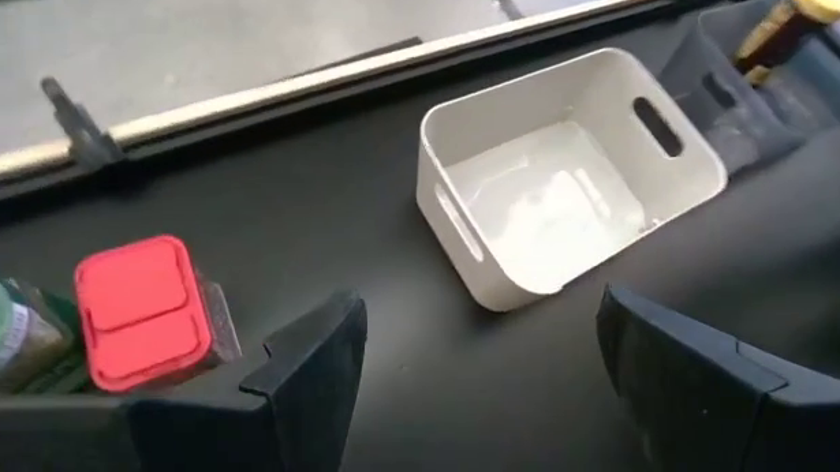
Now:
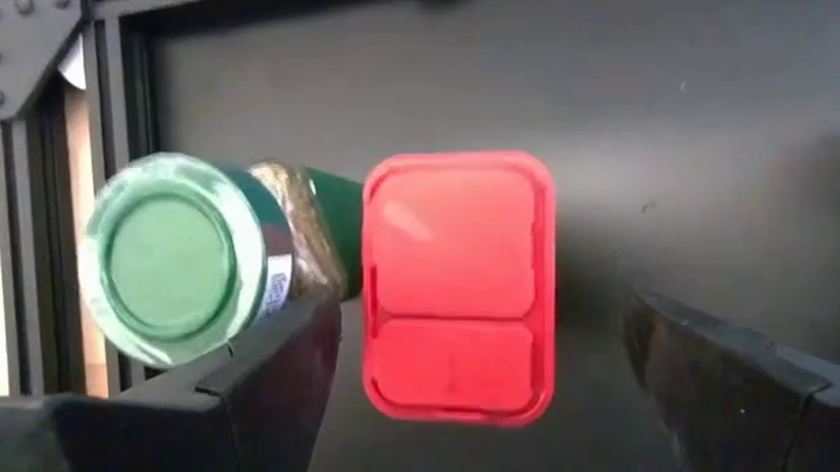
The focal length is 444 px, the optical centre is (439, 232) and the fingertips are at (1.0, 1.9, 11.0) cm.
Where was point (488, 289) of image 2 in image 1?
[158, 298]
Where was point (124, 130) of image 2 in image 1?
out of view
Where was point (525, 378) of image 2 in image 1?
[190, 334]
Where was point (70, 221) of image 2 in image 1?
out of view
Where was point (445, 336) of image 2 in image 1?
[138, 331]
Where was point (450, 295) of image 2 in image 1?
[138, 306]
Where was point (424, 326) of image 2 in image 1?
[124, 331]
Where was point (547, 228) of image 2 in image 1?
[182, 264]
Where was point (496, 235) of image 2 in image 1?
[157, 272]
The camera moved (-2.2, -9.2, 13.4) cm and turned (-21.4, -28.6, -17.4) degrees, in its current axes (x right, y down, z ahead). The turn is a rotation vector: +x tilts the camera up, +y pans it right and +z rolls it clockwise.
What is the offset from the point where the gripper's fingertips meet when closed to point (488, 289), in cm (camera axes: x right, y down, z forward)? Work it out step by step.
In image 1: (158, 298)
Lens distortion: small
With the camera's turn undone = (158, 298) rotated by (21.4, 28.6, 17.4) degrees = (422, 86)
Shift in y = 86 − 289 = -203 px
Pixels from centre = 86 − 232 = -146 px
Depth = (focal length × move down − pixels from centre × move ahead) ÷ shift = (444 × (-9.2) − (-146) × 13.4) ÷ (-203) = (-4084.8 − (-1956.4)) ÷ (-203) = -2128.4 ÷ (-203) = 10.5 cm
Right of the camera = (x − centre x) × depth ÷ focal length = (488 − 439) × 10.5 ÷ 444 = 1.2 cm
Down from the camera = (y − centre y) × depth ÷ focal length = (289 − 232) × 10.5 ÷ 444 = 1.3 cm
Offset = (right, down, depth) − fingertips = (1.2, 1.3, 10.5) − (1.0, 1.9, 11.0) = (0.2, -0.6, -0.5) cm
Between the fingers? yes
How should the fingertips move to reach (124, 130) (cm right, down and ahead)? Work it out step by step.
In image 1: out of view, so can't triangulate
Depth by eye ≈ 20.0 cm
Right of the camera ≈ -14.4 cm
Down from the camera ≈ -4.7 cm
Offset = (right, down, depth) − fingertips = (-14.4, -4.7, 20.0) − (1.0, 1.9, 11.0) = (-15.4, -6.6, 9.0) cm
Between the fingers? no
